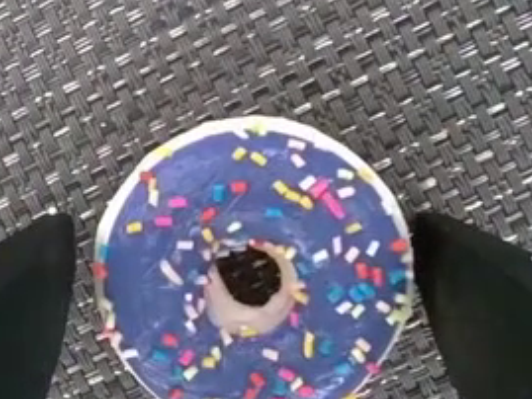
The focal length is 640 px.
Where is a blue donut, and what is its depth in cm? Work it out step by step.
Pixel: (252, 184)
Endpoints: (123, 184), (379, 360)
Size in pixels = sqrt((379 - 123)^2 + (360 - 184)^2) = 311 px
True size ≈ 4.7 cm
Distance = focal length * true size / size in pixels = 640 * 4.7 / 311 = 9.7 cm
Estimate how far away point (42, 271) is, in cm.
8.9
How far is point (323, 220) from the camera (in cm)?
9.6
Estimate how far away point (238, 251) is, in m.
0.104
